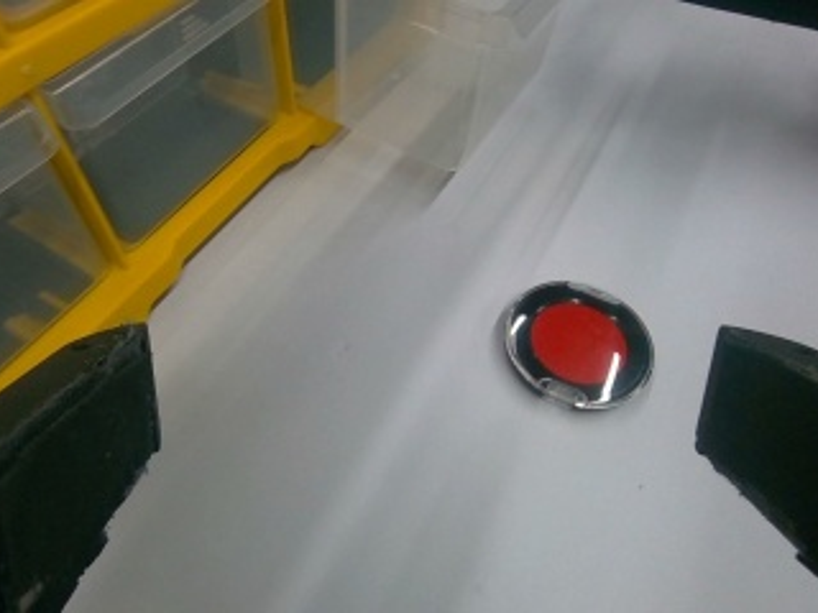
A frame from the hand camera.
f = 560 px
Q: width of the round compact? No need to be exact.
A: approx. 6 centimeters
